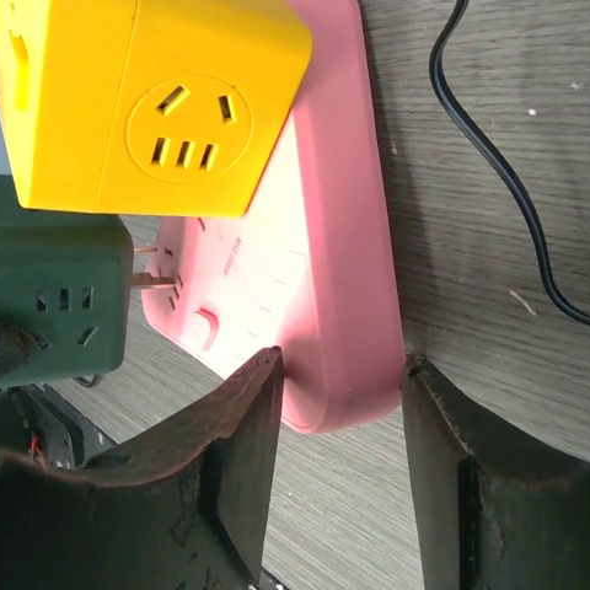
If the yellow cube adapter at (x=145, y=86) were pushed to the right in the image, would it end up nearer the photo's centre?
yes
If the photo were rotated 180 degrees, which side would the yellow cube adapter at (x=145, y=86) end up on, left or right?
right
